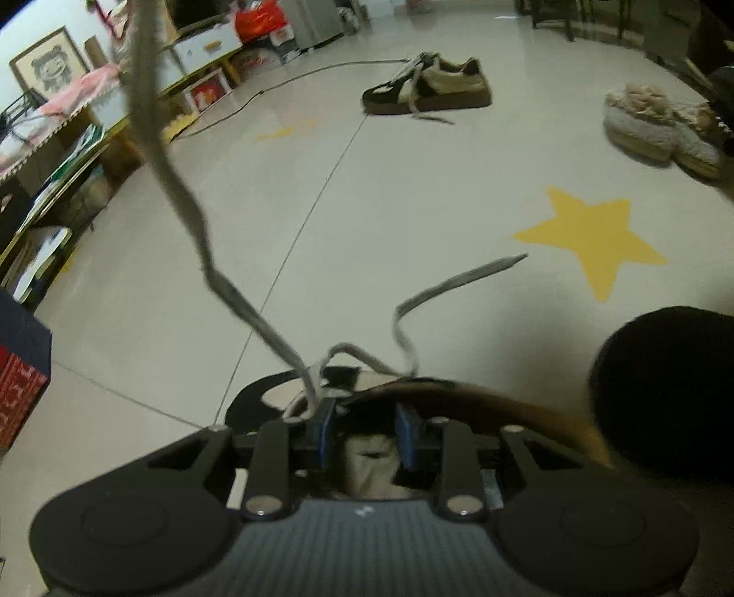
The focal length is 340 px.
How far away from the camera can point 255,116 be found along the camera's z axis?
823mm

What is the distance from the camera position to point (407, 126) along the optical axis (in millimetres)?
505

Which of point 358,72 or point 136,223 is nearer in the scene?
point 136,223

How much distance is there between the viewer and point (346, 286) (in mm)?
327

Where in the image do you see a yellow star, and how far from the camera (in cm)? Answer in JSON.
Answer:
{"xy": [592, 234], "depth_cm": 28.2}

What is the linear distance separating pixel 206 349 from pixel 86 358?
0.914 ft

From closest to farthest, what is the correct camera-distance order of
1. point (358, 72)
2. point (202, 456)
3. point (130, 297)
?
point (202, 456) < point (130, 297) < point (358, 72)

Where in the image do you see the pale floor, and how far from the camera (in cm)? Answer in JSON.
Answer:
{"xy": [413, 183], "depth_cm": 39.9}

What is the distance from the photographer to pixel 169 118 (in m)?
1.111

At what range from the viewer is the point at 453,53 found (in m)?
0.802

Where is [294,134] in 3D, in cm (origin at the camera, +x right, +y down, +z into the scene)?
(-14.4, -38.9, 61.9)

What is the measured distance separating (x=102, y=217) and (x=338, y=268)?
0.946 metres

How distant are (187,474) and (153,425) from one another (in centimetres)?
29.9

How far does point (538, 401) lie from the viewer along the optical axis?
215 millimetres

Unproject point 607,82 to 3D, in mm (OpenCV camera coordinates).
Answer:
(599, -594, 520)

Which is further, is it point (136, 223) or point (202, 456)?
point (136, 223)

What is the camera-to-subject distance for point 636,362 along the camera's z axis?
17.0cm

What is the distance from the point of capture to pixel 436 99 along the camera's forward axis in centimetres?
49.5

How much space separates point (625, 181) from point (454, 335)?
32.6 cm
